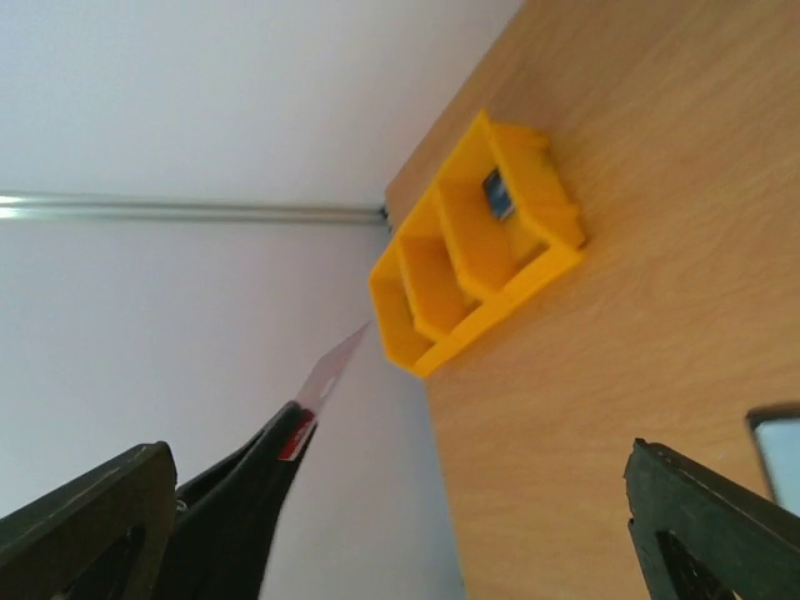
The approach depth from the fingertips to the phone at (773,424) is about 19.5 cm.
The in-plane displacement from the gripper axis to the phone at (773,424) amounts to 25.8 cm right and 15.4 cm down.
